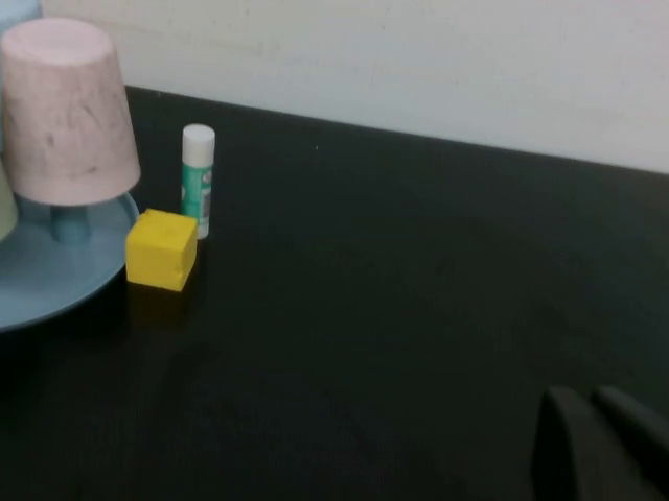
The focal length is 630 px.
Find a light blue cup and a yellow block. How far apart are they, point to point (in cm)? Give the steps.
Light blue cup: at (15, 18), depth: about 32.6 cm
Yellow block: at (161, 244), depth: about 35.7 cm
Difference in the image plane: about 13.4 cm
Depth difference = 35.7 - 32.6 = 3.1 cm
Distance = sqrt(difference in the image plane^2 + depth difference^2) = sqrt(13.4^2 + 3.1^2) = 13.8 cm
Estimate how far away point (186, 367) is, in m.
0.335
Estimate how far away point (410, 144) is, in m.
0.566
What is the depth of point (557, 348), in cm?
40.3
